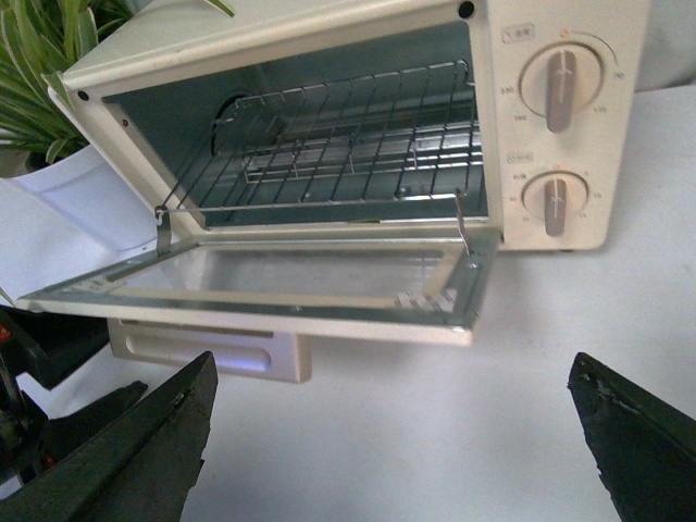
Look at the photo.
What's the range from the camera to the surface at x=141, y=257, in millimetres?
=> Somewhere near 376 mm.
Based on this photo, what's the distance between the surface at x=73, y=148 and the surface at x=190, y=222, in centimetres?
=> Around 16.0 cm, point to point.
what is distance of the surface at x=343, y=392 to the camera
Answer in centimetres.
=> It's roughly 30.7 cm from the lens.
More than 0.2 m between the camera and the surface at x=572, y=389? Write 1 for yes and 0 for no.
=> 0
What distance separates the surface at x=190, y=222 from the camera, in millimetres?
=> 390 mm, roughly.
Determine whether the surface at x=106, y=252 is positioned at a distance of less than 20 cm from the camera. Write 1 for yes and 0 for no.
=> 0
